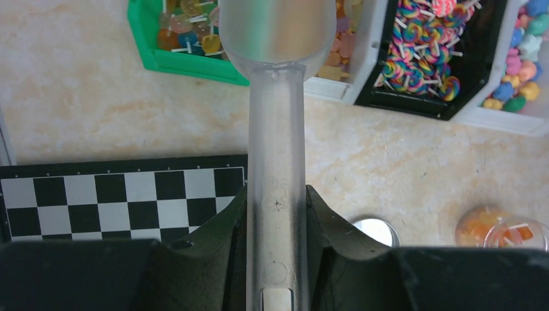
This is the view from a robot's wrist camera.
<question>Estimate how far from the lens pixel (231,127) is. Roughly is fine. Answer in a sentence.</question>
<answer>Pixel (231,127) sits 35 centimetres from the camera.</answer>
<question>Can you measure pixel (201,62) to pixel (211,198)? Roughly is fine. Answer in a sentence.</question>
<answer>The estimated distance from pixel (211,198) to pixel (201,62) is 16 centimetres.</answer>
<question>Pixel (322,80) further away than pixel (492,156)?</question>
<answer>No.</answer>
